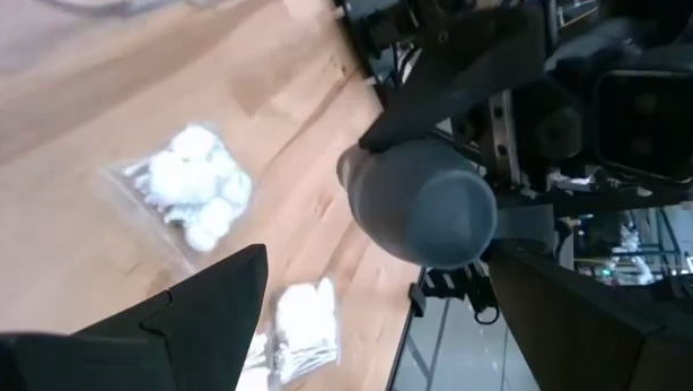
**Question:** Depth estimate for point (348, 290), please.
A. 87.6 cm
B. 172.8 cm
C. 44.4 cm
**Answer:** C

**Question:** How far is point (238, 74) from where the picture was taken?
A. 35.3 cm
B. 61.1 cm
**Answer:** A

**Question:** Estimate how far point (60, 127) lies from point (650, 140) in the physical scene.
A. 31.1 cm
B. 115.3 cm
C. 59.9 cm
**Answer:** A

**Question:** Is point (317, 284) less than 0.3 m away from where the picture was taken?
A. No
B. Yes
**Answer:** A

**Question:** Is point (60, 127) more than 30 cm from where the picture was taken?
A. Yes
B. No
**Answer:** B

